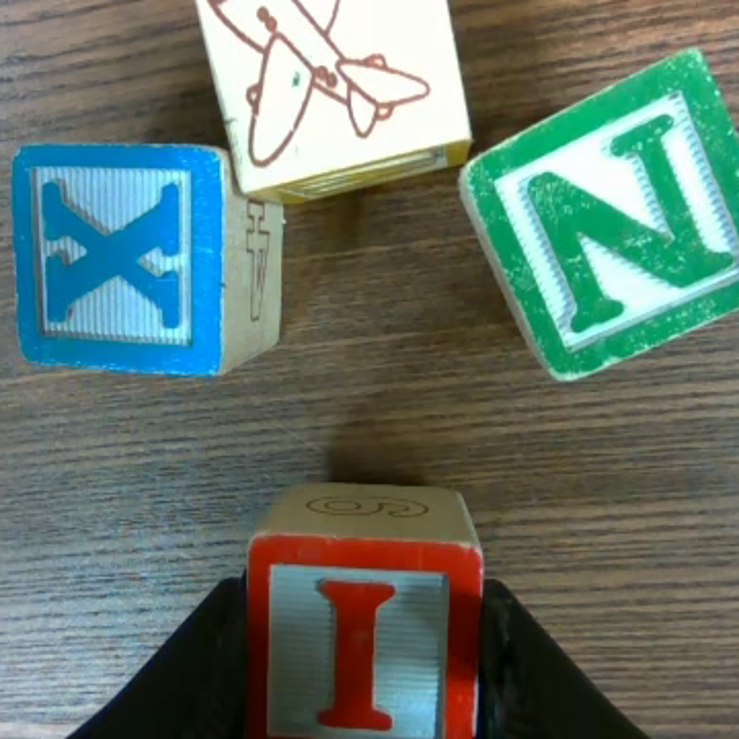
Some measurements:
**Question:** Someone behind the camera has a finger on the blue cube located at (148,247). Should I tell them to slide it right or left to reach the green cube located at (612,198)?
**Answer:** right

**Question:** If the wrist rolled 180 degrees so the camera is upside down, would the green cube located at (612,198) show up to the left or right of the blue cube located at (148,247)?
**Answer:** left

